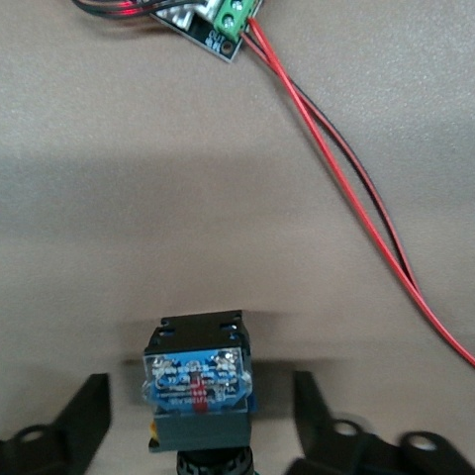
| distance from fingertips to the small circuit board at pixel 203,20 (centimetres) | 13.9 |
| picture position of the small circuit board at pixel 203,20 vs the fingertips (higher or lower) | higher |
